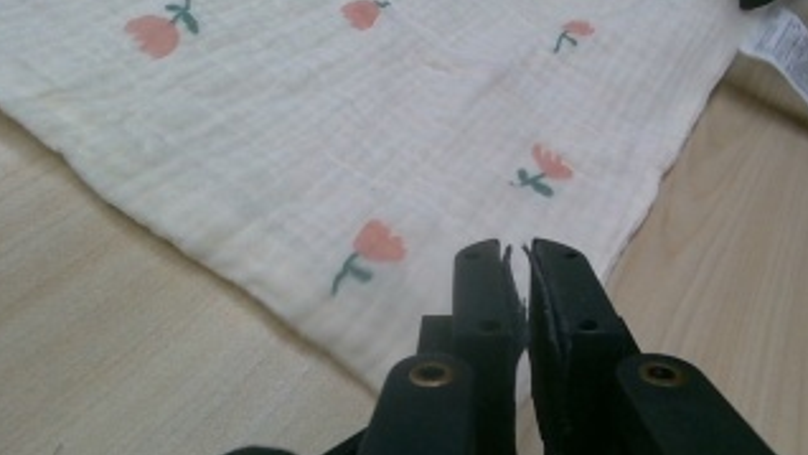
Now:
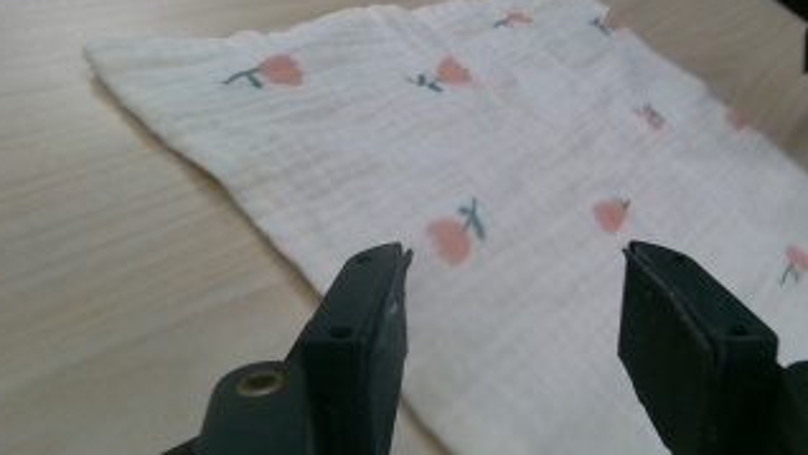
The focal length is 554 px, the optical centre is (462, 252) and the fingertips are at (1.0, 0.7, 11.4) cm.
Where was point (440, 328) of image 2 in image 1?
[131, 111]
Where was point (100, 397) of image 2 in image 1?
out of view
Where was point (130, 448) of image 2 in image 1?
out of view
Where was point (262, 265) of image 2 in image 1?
out of view
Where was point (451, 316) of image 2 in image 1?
[148, 101]
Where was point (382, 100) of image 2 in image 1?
out of view
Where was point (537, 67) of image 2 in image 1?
out of view
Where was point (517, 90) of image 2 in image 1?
out of view
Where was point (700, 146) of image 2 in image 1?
out of view
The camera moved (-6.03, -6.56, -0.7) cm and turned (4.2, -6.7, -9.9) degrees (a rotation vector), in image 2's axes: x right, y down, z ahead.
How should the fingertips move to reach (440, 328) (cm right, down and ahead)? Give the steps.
Match in image 1: (131, 111)
Lens distortion: small
Corrected for the turn = (131, 111) rotated by (-4.2, 6.7, 9.9) degrees = (241, 115)
Parallax in y = 115 - 328 = -213 px
Pixels from centre = 115 - 252 = -137 px
Depth = (focal length · move down - pixels from centre · move ahead) / parallax = (554 · (-6.56) - (-137) · (-0.7)) / (-213) = (-3634.24 - 95.9) / (-213) = -3730.14 / (-213) = 17.5 cm
Right of the camera = (x - centre x) · depth / focal length = (440 - 462) · 17.5 / 554 = -0.7 cm
Down from the camera = (y - centre y) · depth / focal length = (328 - 252) · 17.5 / 554 = 2.4 cm
Offset = (right, down, depth) - fingertips = (-0.7, 2.4, 17.5) - (1.0, 0.7, 11.4) = (-1.7, 1.7, 6.1) cm
Would closing now pinch that exact spot? no
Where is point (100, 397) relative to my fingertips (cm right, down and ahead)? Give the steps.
Match in image 1: out of view, so can't triangulate
Estimated depth ≈ 13.3 cm
Right of the camera = (x - centre x) · depth / focal length = (100 - 462) · 13.3 / 554 = -8.7 cm
Down from the camera = (y - centre y) · depth / focal length = (397 - 252) · 13.3 / 554 = 3.5 cm
Offset = (right, down, depth) - fingertips = (-8.7, 3.5, 13.3) - (1.0, 0.7, 11.4) = (-9.7, 2.8, 1.9) cm
Would closing now pinch that exact spot? no
